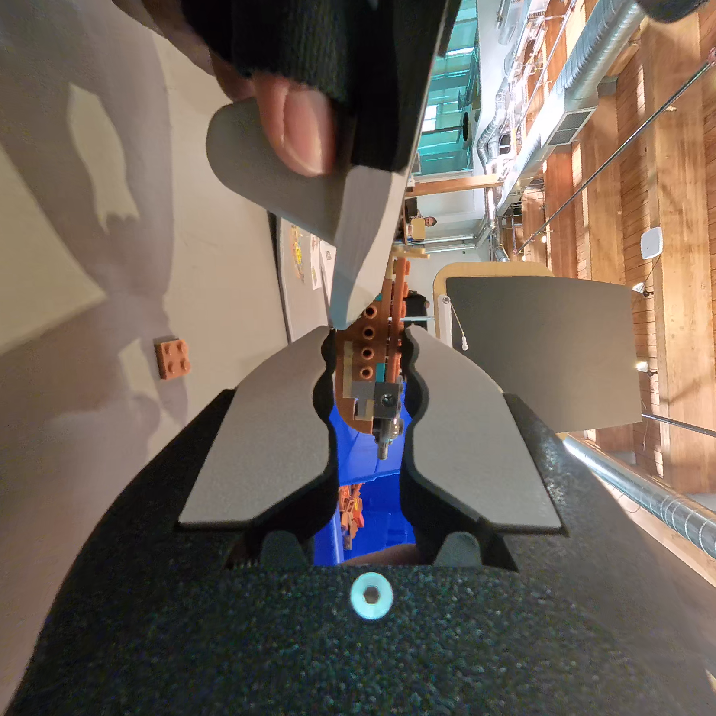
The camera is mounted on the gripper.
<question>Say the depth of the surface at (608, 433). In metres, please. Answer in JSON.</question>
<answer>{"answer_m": 4.208}</answer>
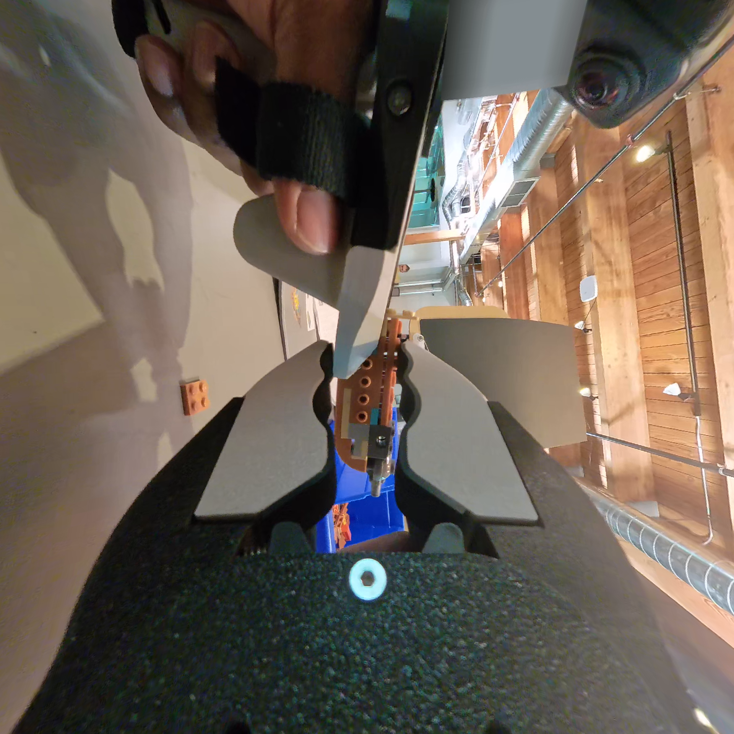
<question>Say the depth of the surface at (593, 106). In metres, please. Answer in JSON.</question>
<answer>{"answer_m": 0.120}</answer>
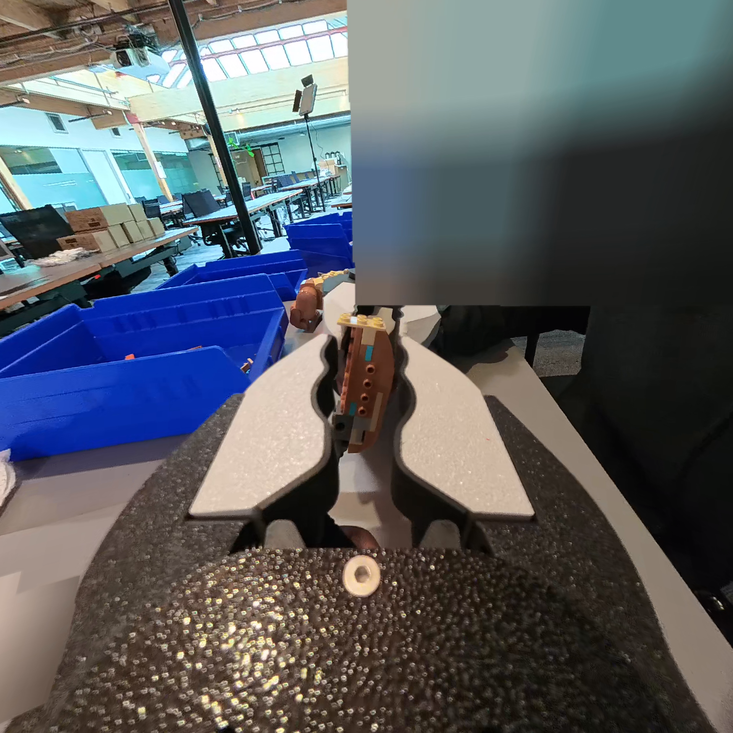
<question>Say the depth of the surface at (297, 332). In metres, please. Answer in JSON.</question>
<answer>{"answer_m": 0.504}</answer>
